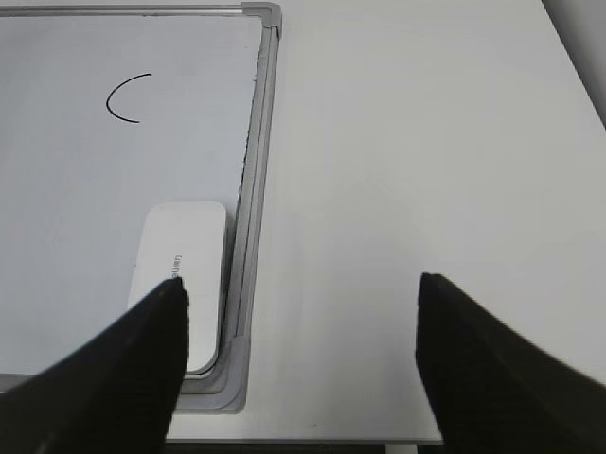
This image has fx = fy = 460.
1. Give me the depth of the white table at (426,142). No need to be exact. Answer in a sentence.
The depth of the white table at (426,142) is 17 inches.
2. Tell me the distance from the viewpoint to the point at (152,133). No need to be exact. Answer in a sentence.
The point at (152,133) sits 18 inches from the camera.
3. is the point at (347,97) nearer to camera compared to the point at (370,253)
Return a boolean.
False
